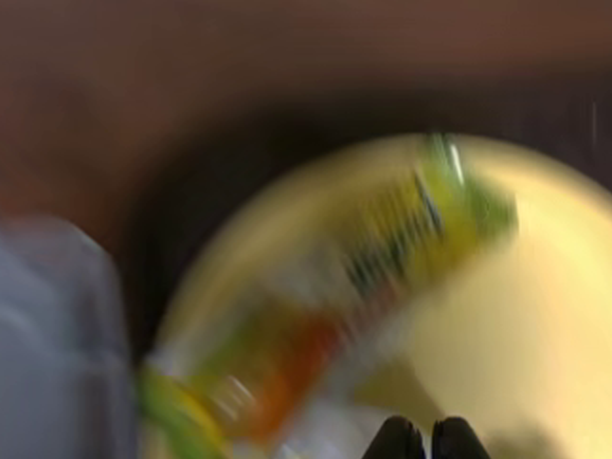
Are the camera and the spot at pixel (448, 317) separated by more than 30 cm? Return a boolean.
false

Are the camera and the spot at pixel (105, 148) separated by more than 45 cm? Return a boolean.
false

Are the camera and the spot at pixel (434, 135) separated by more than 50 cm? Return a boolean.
false

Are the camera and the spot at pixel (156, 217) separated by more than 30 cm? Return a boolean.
false

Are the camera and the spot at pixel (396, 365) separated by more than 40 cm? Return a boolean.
false

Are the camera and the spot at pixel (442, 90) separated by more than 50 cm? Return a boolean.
false

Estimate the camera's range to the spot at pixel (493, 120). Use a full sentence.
Measured from the camera, the spot at pixel (493, 120) is 25.6 cm away.

